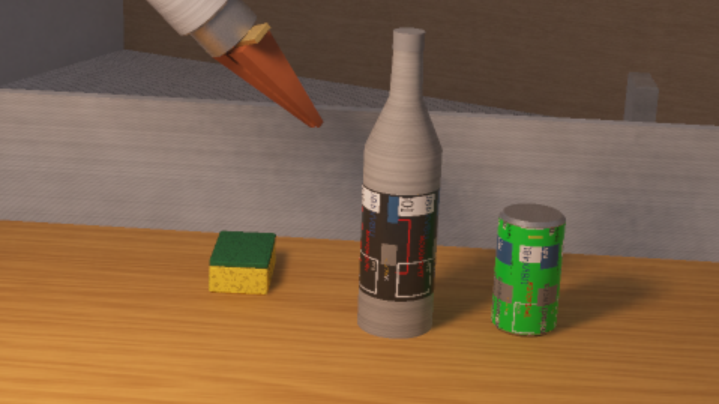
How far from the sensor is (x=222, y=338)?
1.35m

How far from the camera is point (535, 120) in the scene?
5.847 feet

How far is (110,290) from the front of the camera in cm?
145.5

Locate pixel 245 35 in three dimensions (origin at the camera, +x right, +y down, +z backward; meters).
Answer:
(-0.106, -0.154, -1.276)

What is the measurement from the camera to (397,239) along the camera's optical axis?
1.33m

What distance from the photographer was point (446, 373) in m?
1.30

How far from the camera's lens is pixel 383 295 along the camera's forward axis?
1354mm

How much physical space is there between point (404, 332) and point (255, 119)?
1.744 ft

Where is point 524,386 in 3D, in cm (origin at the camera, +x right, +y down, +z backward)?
(15.3, 17.1, -127.6)

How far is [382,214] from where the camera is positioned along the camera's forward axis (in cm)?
133.0

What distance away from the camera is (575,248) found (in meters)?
1.83

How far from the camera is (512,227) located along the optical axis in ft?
4.43

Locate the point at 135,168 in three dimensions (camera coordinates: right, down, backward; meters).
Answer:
(-0.299, -0.044, -1.838)
